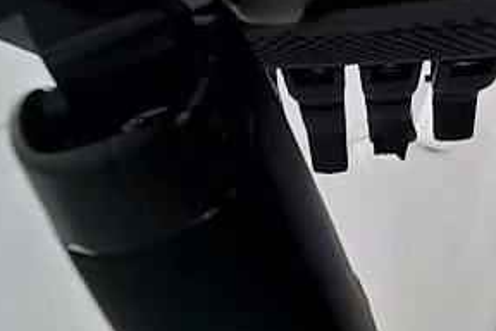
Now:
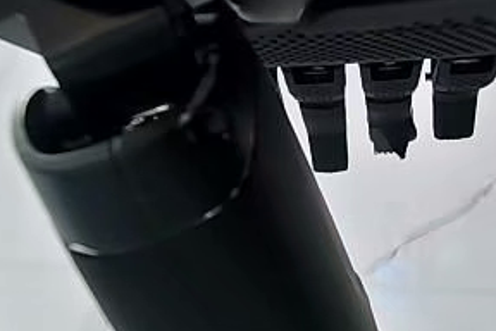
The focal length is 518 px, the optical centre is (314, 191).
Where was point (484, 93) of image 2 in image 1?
[405, 314]
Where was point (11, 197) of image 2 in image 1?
out of view
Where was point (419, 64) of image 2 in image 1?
on the gripper
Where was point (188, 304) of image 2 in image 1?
on the gripper
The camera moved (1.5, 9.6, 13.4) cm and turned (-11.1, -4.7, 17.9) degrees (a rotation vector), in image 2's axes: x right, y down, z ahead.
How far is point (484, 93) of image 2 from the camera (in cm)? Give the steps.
Match in image 1: (405, 314)
Lens distortion: small
With the camera's turn undone = (405, 314) rotated by (11.1, 4.7, -17.9) degrees = (465, 174)
Shift in y = 174 - 93 = 81 px
Pixels from centre = 174 - 191 = -17 px
Depth = (focal length * move down - pixels from centre * move ahead) / shift = (518 * 9.6 - (-17) * 13.4) / 81 = (4972.8 - (-227.8)) / 81 = 5200.6 / 81 = 64.2 cm
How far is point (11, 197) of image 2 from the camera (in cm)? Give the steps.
Match in image 1: out of view, so can't triangulate
Depth ~ 78.2 cm
